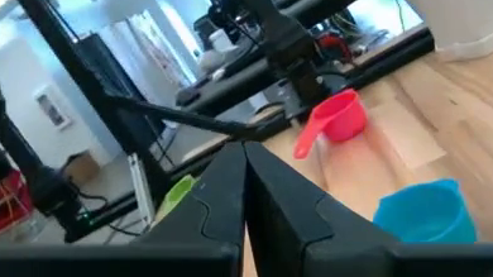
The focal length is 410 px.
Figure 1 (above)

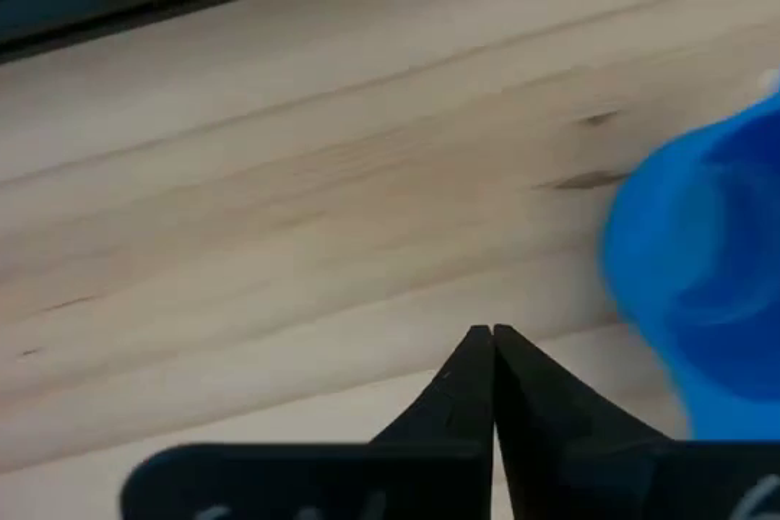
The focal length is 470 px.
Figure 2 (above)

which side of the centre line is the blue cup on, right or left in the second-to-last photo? right
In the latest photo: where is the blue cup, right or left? right
